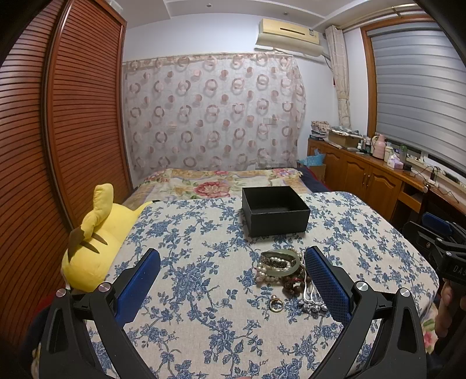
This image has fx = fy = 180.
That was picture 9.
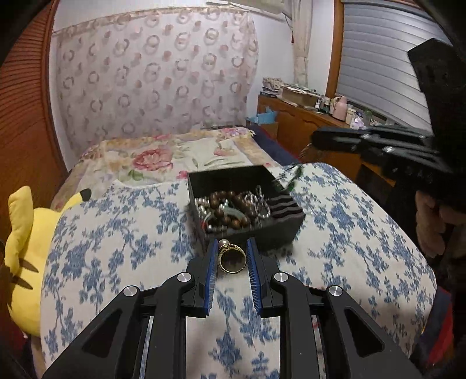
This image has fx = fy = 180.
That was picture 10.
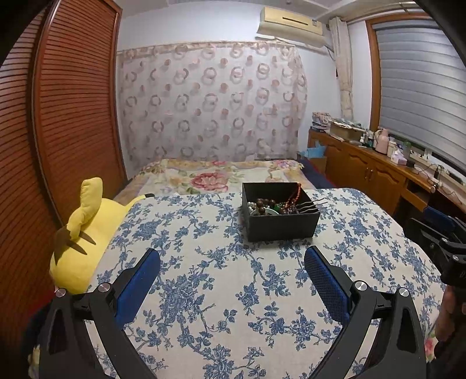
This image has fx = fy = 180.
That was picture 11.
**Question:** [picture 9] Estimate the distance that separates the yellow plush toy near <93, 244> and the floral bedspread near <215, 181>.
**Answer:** 42 inches

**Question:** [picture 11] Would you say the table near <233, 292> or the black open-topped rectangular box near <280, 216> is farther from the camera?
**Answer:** the black open-topped rectangular box

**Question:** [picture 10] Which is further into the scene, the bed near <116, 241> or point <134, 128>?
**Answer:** point <134, 128>

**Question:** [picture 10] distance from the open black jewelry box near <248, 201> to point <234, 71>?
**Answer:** 80 inches

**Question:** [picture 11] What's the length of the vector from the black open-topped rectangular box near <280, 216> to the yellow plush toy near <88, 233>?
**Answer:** 22 inches

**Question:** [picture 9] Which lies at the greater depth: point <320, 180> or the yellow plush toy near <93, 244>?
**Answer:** point <320, 180>

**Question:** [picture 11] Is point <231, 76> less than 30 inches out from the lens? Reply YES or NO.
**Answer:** NO

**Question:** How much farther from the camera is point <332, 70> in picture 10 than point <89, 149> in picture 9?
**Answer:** 25 inches

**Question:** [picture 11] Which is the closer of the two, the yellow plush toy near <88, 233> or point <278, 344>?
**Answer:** point <278, 344>

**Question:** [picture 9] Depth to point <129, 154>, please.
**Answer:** 79 inches

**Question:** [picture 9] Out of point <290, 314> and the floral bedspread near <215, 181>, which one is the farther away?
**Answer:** the floral bedspread near <215, 181>

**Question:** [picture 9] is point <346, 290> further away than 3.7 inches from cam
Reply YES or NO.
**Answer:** NO

